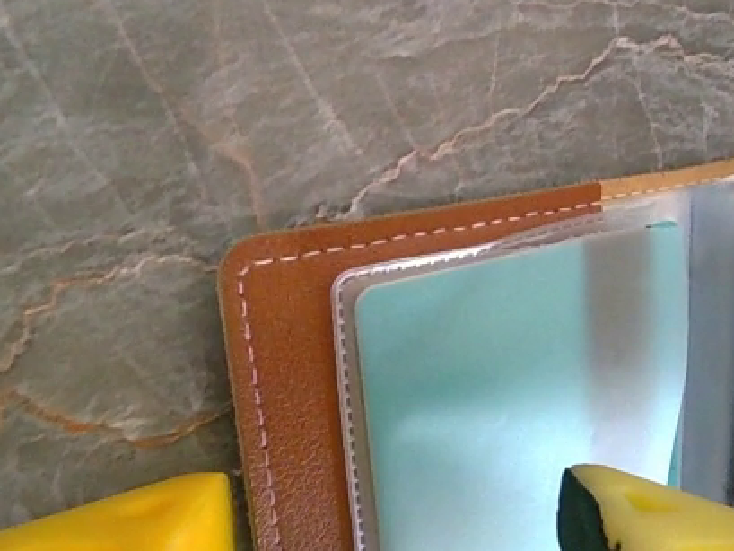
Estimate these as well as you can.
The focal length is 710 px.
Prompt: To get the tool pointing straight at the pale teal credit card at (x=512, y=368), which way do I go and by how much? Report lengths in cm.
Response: right by 1.6 and up by 1.3

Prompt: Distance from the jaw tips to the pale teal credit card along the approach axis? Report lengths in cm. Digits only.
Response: 1.3

